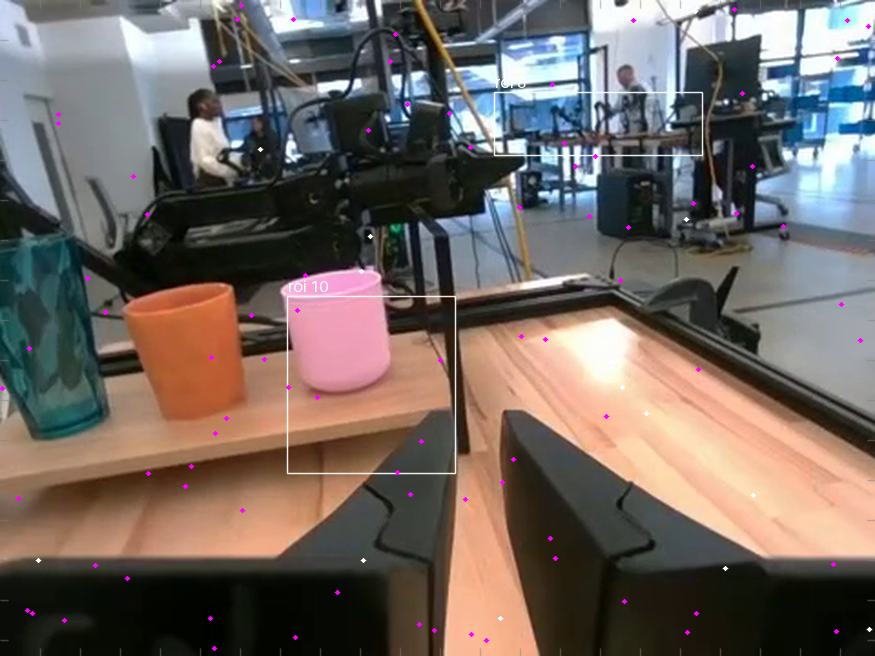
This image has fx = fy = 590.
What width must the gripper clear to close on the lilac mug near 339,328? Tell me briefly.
Around 8.3 centimeters across.
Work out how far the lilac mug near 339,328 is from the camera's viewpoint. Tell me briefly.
Approximately 48.1 centimeters.
